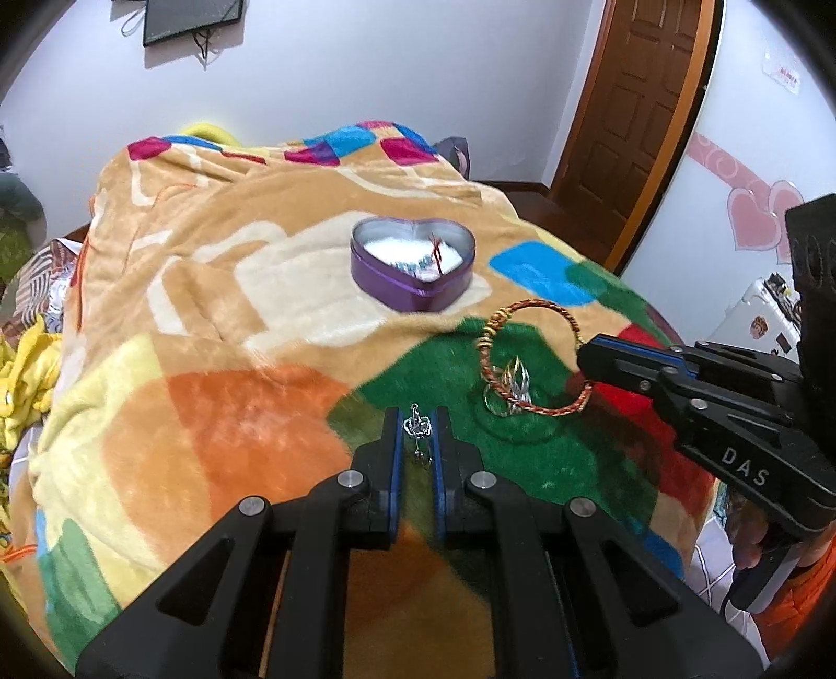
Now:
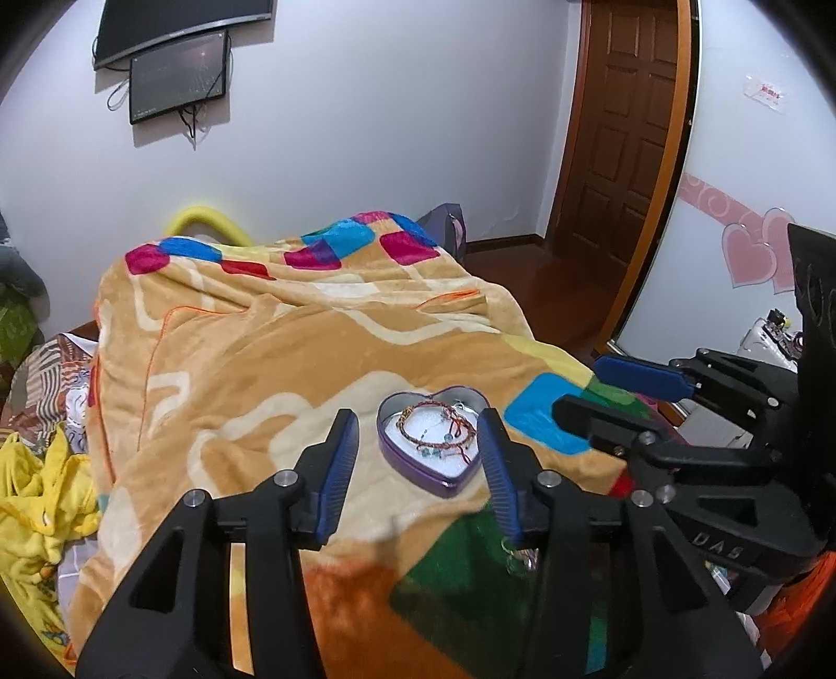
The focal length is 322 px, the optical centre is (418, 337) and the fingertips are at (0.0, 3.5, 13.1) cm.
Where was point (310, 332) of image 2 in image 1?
[298, 178]
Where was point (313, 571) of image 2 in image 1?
[242, 374]
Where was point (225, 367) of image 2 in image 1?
[209, 205]
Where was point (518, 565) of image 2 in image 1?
[499, 403]
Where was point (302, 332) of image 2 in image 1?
[291, 178]
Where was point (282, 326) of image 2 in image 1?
[273, 174]
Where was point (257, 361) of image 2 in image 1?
[242, 197]
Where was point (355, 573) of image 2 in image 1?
[292, 380]
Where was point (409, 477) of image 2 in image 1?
[378, 294]
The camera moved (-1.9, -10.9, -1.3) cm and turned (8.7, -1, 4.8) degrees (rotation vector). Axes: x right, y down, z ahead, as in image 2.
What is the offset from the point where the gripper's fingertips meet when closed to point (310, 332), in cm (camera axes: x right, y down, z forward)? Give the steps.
Match in image 1: (298, 178)
Lens distortion: too large to triangulate
Estimated depth ≈ 34.4 cm
Right of the camera ≈ -12.1 cm
Down from the camera ≈ -0.5 cm
From the fingertips = (right, down, depth) − fingertips = (-12.1, -0.5, 34.4) − (0.0, 3.5, 13.1) = (-12.1, -4.0, 21.3) cm
If I closed now, would that point be between the fingertips? no
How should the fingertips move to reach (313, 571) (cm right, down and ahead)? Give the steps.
Match in image 1: (242, 374)
Lens distortion: too large to triangulate
Estimated depth ≈ 16.8 cm
Right of the camera ≈ -7.2 cm
Down from the camera ≈ 16.1 cm
From the fingertips = (right, down, depth) − fingertips = (-7.2, 16.1, 16.8) − (0.0, 3.5, 13.1) = (-7.2, 12.6, 3.7) cm
If I closed now, would that point be between the fingertips? no
